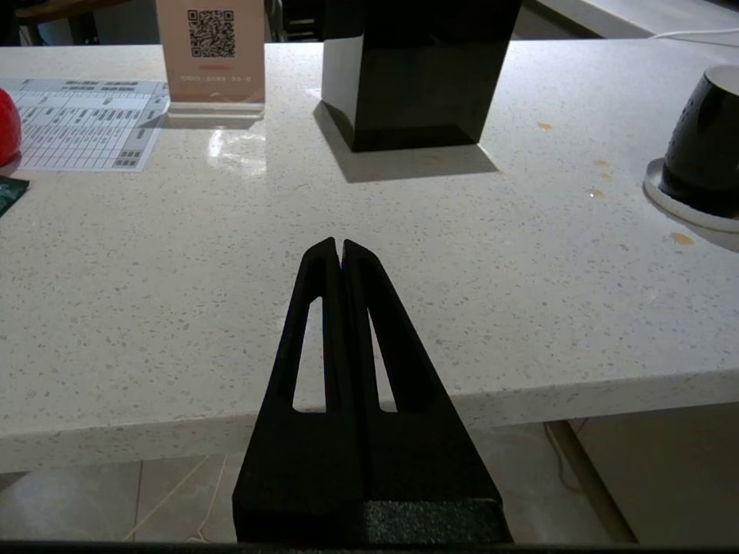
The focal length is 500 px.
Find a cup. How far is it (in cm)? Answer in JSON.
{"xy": [724, 170], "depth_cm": 38.1}
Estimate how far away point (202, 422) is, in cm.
26.5
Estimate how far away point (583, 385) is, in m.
0.286
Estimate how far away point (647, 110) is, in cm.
57.6
